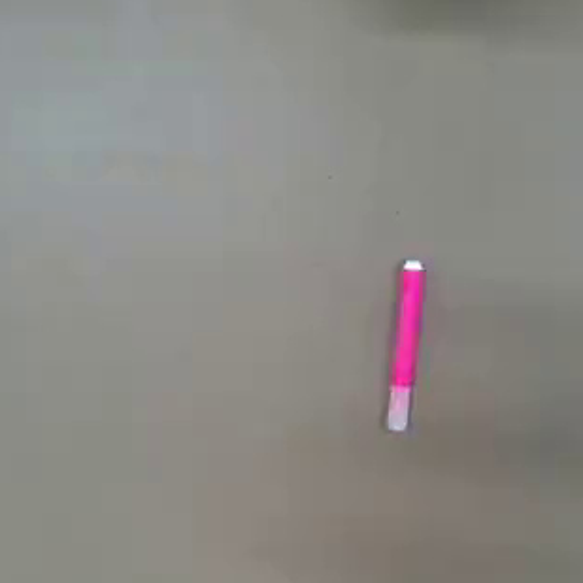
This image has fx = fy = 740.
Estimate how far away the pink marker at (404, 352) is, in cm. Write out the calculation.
Actual size ≈ 13.4 cm
Endpoints: (398, 431), (413, 260)
Apparent size = sqrt((413 - 398)^2 + (431 - 260)^2) = 172 px
Depth = focal length * actual size / apparent size = 740 * 13.4 / 172 = 57.7 cm
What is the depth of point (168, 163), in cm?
54.5
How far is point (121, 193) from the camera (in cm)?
55.2
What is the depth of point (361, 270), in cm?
56.2
